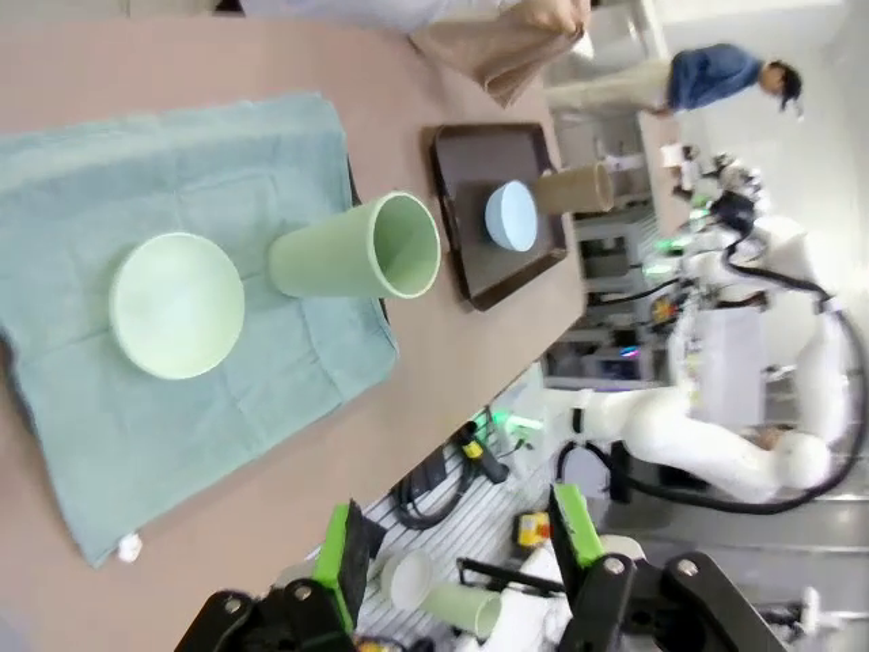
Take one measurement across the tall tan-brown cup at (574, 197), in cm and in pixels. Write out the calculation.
Real size ≈ 7.6 cm
Edge pixels: (569, 170), (578, 213)
Size in pixels = √((578 − 569)² + (213 − 170)²) = 44 px
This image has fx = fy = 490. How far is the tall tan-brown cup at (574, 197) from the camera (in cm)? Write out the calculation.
Depth = focal length × real size ÷ size in pixels = 490 × 7.6 ÷ 44 = 84.6 cm
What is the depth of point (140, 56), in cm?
34.9
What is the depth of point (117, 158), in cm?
33.4
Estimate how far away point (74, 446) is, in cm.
31.5
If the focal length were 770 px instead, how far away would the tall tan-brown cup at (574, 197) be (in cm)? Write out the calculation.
Depth = focal length × real size ÷ size in pixels = 770 × 7.6 ÷ 44 = 133.0 cm
